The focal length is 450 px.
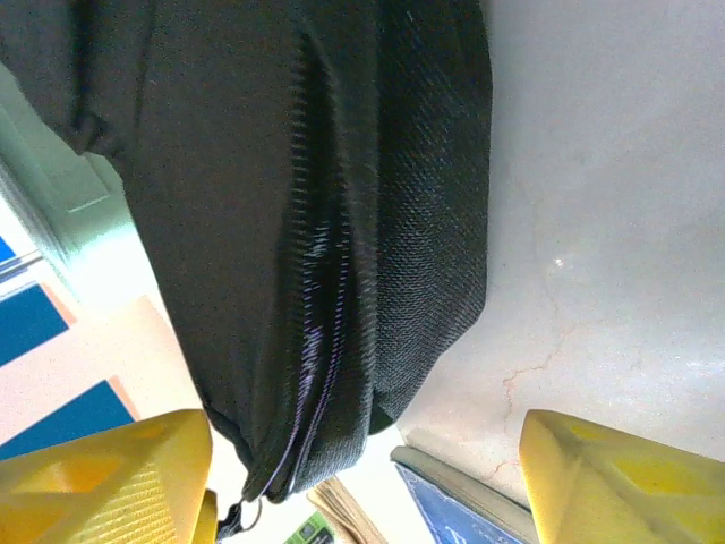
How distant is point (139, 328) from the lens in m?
0.791

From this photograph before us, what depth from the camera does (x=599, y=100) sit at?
8.5cm

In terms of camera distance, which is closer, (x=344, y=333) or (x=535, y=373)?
(x=344, y=333)

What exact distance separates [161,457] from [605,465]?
7.1 centimetres

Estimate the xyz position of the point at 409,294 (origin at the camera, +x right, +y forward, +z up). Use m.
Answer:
(0.012, 0.106, -0.005)

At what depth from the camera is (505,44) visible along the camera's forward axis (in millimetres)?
93

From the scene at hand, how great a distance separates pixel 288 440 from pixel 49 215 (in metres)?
0.337

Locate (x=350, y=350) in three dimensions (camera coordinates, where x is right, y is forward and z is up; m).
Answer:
(-0.002, 0.094, -0.017)

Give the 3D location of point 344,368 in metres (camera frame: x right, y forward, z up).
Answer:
(-0.003, 0.096, -0.021)

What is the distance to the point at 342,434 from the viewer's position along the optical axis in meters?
0.105

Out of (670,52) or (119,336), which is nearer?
(670,52)

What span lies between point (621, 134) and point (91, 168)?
0.388 m

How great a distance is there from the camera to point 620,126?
0.279 ft

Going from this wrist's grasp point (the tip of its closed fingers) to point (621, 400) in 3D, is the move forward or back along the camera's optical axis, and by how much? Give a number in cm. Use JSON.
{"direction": "forward", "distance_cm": 2.5}

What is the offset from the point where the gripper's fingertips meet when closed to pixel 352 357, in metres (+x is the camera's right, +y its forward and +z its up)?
(-0.003, 0.000, 0.016)

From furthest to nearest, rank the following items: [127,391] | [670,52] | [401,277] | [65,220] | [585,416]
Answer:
[127,391]
[65,220]
[585,416]
[401,277]
[670,52]

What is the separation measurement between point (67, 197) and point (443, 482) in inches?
13.48

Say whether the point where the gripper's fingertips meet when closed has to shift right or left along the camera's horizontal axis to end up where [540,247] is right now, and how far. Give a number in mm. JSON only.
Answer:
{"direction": "right", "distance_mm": 45}

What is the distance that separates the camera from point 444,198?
0.099 meters

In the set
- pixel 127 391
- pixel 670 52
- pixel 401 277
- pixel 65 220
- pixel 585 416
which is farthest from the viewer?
pixel 127 391

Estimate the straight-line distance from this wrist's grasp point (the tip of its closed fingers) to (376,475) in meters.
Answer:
0.255

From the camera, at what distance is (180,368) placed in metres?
0.789

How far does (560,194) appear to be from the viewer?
0.334ft

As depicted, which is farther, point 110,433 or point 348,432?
point 348,432

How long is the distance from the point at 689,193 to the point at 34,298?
2.988 feet

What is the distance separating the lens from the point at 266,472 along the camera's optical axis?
11.2cm

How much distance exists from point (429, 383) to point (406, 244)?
11.1cm
